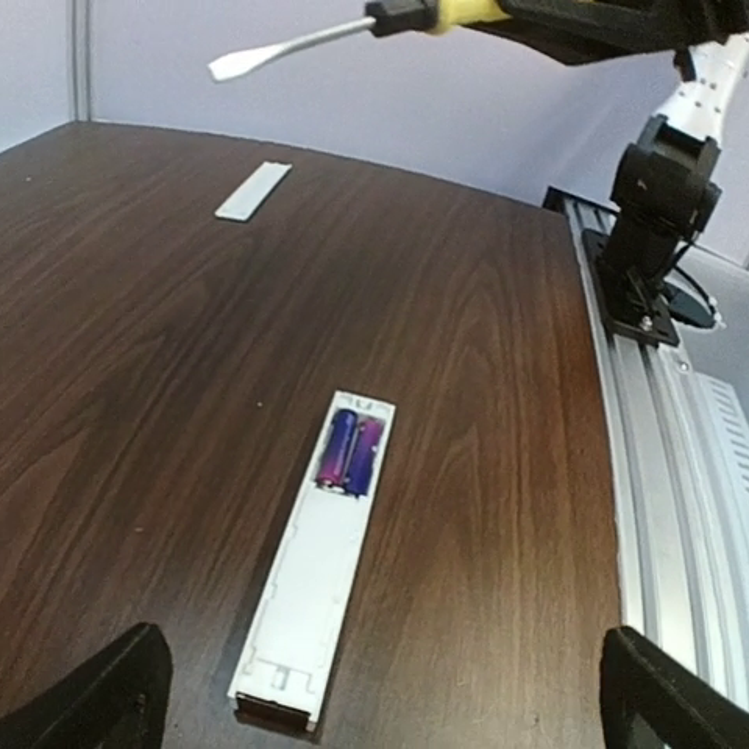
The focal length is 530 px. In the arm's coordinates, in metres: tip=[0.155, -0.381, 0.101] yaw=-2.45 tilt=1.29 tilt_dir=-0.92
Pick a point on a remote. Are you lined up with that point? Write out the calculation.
Remote: pixel (311, 601)
Where the gripper would land if lowered straight down: (342, 745)
Offset right in the image ~ -0.015 m
Offset up in the image ~ 0.046 m
Image right, in the arm's axes = (cos(yaw), sin(yaw)) = (cos(-2.45), sin(-2.45)) = (-0.770, -0.638)
Image up, in the arm's axes = (-sin(yaw), cos(yaw)) = (0.638, -0.770)
Move = offset right * image right + offset up * image up = -0.015 * (-0.770, -0.638) + 0.046 * (0.638, -0.770) = (0.041, -0.026) m
Target = tip + move = (0.155, -0.381) + (0.041, -0.026) = (0.196, -0.407) m
Distance to move = sqrt(0.041**2 + (-0.026)**2) = 0.049 m
Lined up (within 0.02 m)? 0.049 >= 0.02, so no
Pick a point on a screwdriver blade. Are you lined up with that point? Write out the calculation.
Screwdriver blade: pixel (286, 47)
Where the gripper would land if lowered straight down: (342, 745)
Offset right in the image ~ -0.039 m
Offset up in the image ~ 0.108 m
Image right, in the arm's axes = (cos(yaw), sin(yaw)) = (cos(-2.45), sin(-2.45)) = (-0.770, -0.638)
Image up, in the arm's axes = (-sin(yaw), cos(yaw)) = (0.638, -0.770)
Move = offset right * image right + offset up * image up = -0.039 * (-0.770, -0.638) + 0.108 * (0.638, -0.770) = (0.099, -0.058) m
Target = tip + move = (0.155, -0.381) + (0.099, -0.058) = (0.254, -0.439) m
Distance to move = sqrt(0.099**2 + (-0.058)**2) = 0.115 m
Lined up (within 0.02 m)? 0.115 >= 0.02, so no
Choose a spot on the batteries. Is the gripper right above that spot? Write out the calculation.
Batteries: pixel (350, 453)
Where the gripper would land if lowered straight down: (342, 745)
Offset right in the image ~ -0.005 m
Offset up in the image ~ 0.117 m
Image right, in the arm's axes = (cos(yaw), sin(yaw)) = (cos(-2.45), sin(-2.45)) = (-0.770, -0.638)
Image up, in the arm's axes = (-sin(yaw), cos(yaw)) = (0.638, -0.770)
Move = offset right * image right + offset up * image up = -0.005 * (-0.770, -0.638) + 0.117 * (0.638, -0.770) = (0.078, -0.087) m
Target = tip + move = (0.155, -0.381) + (0.078, -0.087) = (0.233, -0.468) m
Distance to move = sqrt(0.078**2 + (-0.087)**2) = 0.117 m
Lined up (within 0.02 m)? 0.117 >= 0.02, so no
